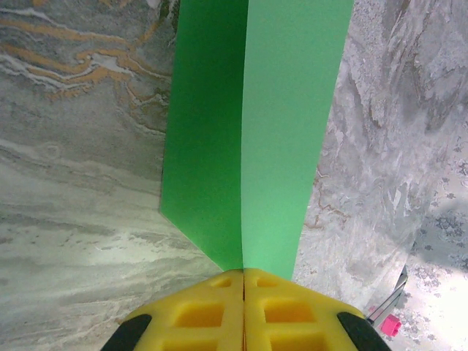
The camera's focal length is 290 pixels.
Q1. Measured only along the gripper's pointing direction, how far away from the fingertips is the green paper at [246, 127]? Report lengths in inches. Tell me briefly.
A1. Estimated 0.3 inches.

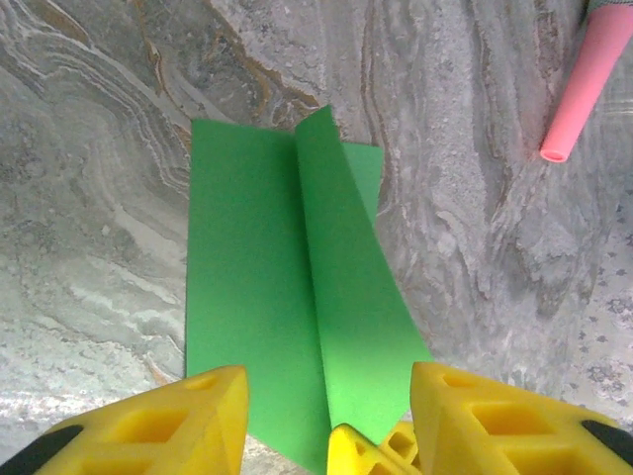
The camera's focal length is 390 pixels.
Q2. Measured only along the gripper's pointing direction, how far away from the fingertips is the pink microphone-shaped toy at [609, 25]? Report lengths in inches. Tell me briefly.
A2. Estimated 11.8 inches.

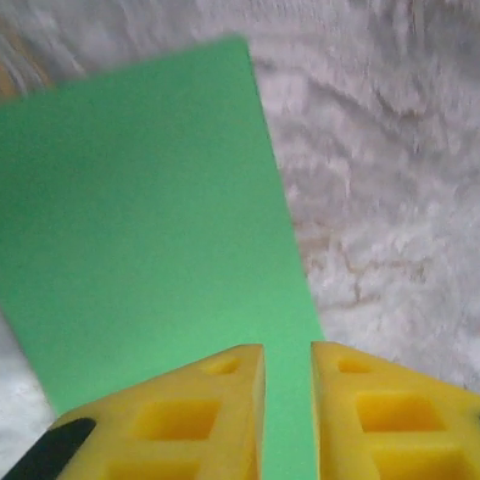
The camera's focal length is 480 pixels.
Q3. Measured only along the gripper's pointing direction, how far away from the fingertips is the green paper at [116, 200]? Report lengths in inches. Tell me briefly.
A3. Estimated 2.1 inches.

